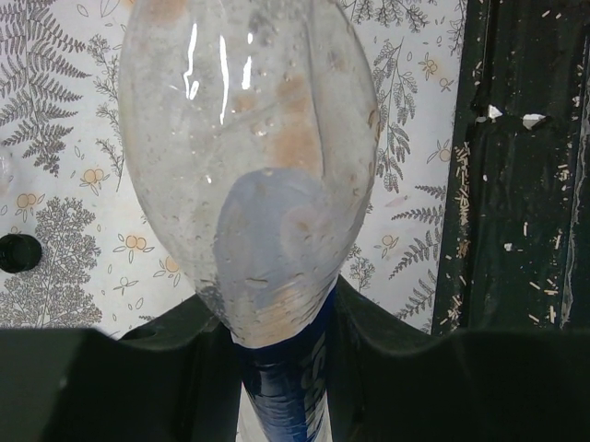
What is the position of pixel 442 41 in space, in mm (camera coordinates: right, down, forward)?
(111, -131, 256)

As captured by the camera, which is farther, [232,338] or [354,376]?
[232,338]

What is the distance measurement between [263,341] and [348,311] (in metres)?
0.022

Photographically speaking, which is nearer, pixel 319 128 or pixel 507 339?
pixel 507 339

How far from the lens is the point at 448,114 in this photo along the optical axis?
0.842 feet

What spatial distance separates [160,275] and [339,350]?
0.224 metres

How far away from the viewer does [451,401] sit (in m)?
0.034

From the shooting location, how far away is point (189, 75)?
62 mm

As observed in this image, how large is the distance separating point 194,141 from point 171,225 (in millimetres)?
16

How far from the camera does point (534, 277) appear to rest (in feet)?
0.844

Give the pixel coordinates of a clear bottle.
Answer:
(249,166)

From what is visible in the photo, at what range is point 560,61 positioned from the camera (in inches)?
9.93

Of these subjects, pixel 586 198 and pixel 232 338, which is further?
pixel 586 198

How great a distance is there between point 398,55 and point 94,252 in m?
0.273

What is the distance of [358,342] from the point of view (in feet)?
0.231

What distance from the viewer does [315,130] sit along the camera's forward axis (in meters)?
0.065

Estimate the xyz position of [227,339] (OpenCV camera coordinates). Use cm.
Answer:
(-1.5, 2.8, 8.8)

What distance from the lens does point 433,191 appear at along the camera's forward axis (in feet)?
0.848
